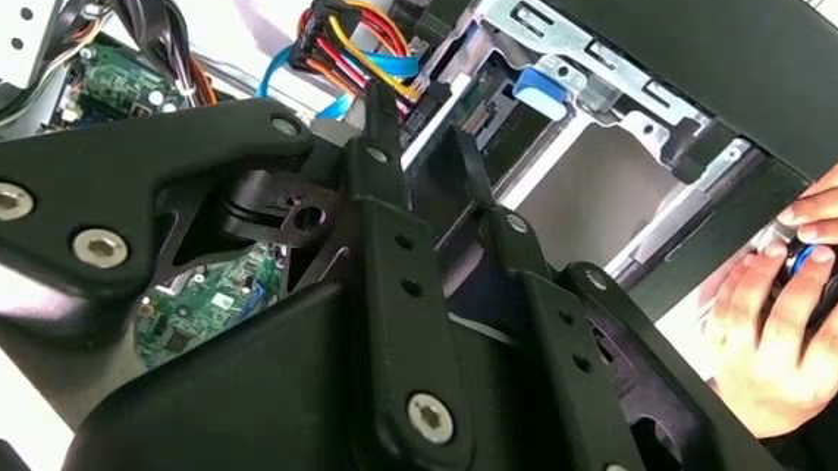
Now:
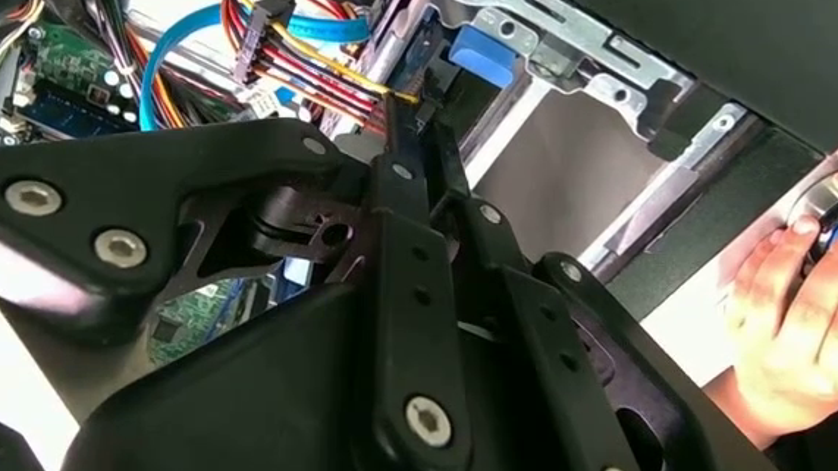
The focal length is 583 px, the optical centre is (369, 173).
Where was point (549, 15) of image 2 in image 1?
[602, 63]
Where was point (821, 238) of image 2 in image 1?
[787, 262]
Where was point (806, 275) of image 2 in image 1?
[775, 295]
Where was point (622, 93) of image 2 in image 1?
[650, 127]
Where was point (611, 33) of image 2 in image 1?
[649, 79]
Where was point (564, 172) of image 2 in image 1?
[578, 195]
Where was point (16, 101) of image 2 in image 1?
[65, 117]
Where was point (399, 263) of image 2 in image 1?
moved
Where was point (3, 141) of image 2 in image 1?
hidden
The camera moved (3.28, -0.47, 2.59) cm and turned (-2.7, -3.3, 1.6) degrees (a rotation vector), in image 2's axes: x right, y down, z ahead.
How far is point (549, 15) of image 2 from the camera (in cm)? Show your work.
Match in image 1: (602, 63)
Lens distortion: small
With the camera's turn undone = (602, 63) rotated by (2.7, 3.3, -1.6) degrees = (641, 24)
Shift in x = 641 - 549 = 92 px
Pixels from centre = 641 - 369 = 272 px
Depth = (focal length * move right - pixels from centre * move ahead) / shift = (583 * 3.28 - 272 * 2.59) / 92 = (1912.24 - 704.48) / 92 = 1207.76 / 92 = 13.1 cm
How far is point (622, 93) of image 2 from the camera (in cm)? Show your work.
Match in image 1: (650, 127)
Lens distortion: small
With the camera's turn undone = (650, 127) rotated by (2.7, 3.3, -1.6) degrees = (692, 89)
Shift in x = 692 - 622 = 70 px
Pixels from centre = 692 - 369 = 323 px
Depth = (focal length * move right - pixels from centre * move ahead) / shift = (583 * 3.28 - 323 * 2.59) / 70 = (1912.24 - 836.57) / 70 = 1075.67 / 70 = 15.4 cm
